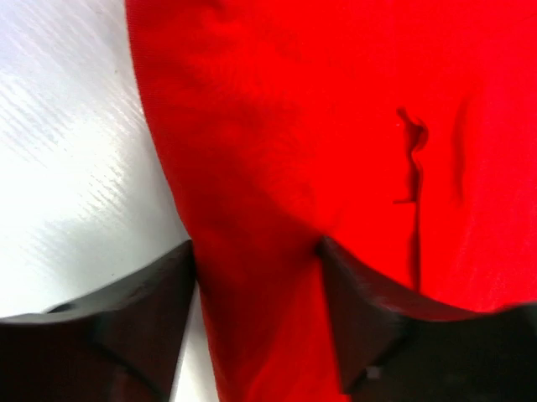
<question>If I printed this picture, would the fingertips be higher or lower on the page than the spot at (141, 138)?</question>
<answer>lower</answer>
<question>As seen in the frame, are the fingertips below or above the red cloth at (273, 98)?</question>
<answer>below</answer>
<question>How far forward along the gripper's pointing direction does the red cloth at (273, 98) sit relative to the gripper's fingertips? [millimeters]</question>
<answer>28</answer>
